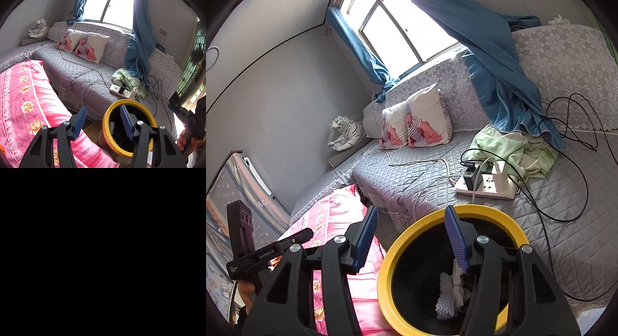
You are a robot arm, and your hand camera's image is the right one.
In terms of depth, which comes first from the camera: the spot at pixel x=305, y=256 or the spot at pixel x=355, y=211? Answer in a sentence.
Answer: The closer one is the spot at pixel x=305, y=256.
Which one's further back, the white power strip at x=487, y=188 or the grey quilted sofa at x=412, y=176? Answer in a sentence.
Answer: It would be the grey quilted sofa.
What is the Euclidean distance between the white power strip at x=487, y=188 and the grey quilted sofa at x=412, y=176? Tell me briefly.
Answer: 16 in
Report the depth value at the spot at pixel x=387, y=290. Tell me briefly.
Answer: 9 in.
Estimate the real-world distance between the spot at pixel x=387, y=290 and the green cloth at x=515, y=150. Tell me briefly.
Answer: Estimated: 20 in.
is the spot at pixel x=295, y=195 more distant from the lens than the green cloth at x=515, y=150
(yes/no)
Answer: yes
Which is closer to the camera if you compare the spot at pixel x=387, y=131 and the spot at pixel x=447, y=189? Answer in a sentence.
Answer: The spot at pixel x=447, y=189 is closer.
